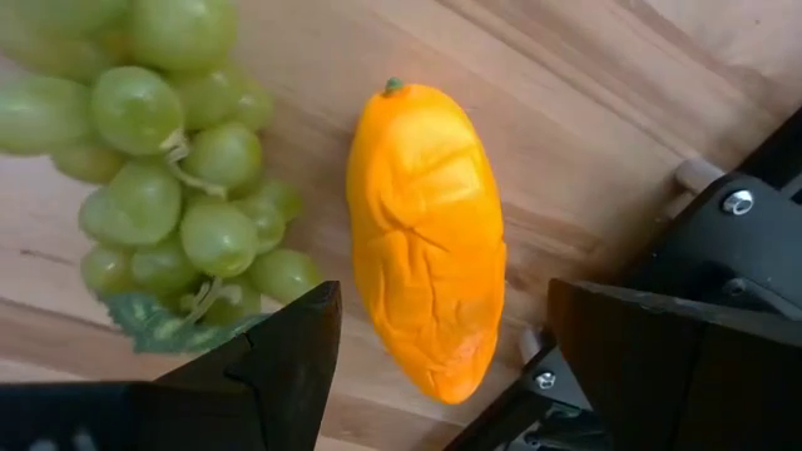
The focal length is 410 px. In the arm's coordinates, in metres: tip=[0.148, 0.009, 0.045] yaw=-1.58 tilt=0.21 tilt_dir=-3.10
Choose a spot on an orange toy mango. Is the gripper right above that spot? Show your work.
Orange toy mango: pixel (426, 238)
Going straight down, the gripper lands at: (444, 278)
Error right in the picture ≈ -0.005 m
Error up in the picture ≈ 0.011 m
Picture right, in the arm's axes = (cos(yaw), sin(yaw)) = (cos(-1.58), sin(-1.58)) = (-0.009, -1.000)
Picture up, in the arm's axes = (-sin(yaw), cos(yaw)) = (1.000, -0.009)
Move = error right * picture right + error up * picture up = -0.005 * (-0.009, -1.000) + 0.011 * (1.000, -0.009) = (0.011, 0.005) m
Target = tip + move = (0.148, 0.009) + (0.011, 0.005) = (0.159, 0.014) m
Length of the move = sqrt(0.011^2 + 0.005^2) = 0.012 m
Lined up (within 0.02 m)? 0.012 < 0.02, so yes
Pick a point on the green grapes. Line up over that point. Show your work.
Green grapes: pixel (177, 164)
Going straight down, the gripper lands at: (444, 278)
Error right in the picture ≈ -0.069 m
Error up in the picture ≈ 0.032 m
Picture right, in the arm's axes = (cos(yaw), sin(yaw)) = (cos(-1.58), sin(-1.58)) = (-0.009, -1.000)
Picture up, in the arm's axes = (-sin(yaw), cos(yaw)) = (1.000, -0.009)
Move = error right * picture right + error up * picture up = -0.069 * (-0.009, -1.000) + 0.032 * (1.000, -0.009) = (0.033, 0.069) m
Target = tip + move = (0.148, 0.009) + (0.033, 0.069) = (0.181, 0.078) m
Length of the move = sqrt(0.033^2 + 0.069^2) = 0.076 m
Already lined up (within 0.02 m)? 0.076 >= 0.02, so no
